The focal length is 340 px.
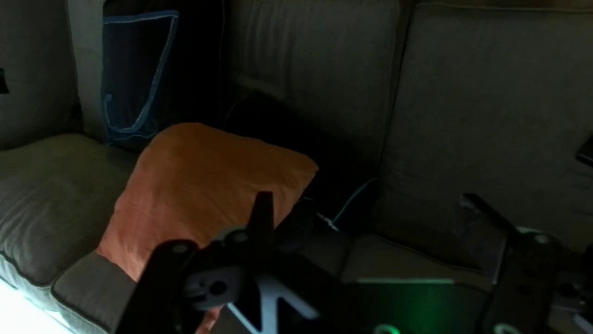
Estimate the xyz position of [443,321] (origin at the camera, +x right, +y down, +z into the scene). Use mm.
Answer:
(35, 37, 82)

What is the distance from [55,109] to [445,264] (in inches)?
53.94

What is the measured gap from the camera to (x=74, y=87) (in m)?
1.252

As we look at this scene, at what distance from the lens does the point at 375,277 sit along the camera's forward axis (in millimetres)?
740

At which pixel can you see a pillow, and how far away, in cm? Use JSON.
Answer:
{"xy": [139, 69], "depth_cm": 86.5}

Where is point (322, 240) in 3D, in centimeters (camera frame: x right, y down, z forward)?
(5.6, 17.2, 80.7)

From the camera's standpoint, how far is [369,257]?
785mm

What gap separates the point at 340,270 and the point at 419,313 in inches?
28.27

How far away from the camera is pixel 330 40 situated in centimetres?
80.9

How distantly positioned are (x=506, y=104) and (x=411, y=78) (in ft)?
0.649

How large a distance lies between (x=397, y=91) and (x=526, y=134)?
0.896 ft

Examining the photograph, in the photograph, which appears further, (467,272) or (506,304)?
(467,272)

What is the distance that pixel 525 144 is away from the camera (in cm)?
68.5

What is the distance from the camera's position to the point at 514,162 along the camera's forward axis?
0.700m

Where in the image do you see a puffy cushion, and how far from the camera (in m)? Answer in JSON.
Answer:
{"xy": [199, 181], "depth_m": 0.606}

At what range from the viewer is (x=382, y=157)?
0.835 metres

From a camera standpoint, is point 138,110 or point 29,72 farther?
point 29,72

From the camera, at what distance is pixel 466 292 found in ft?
0.305
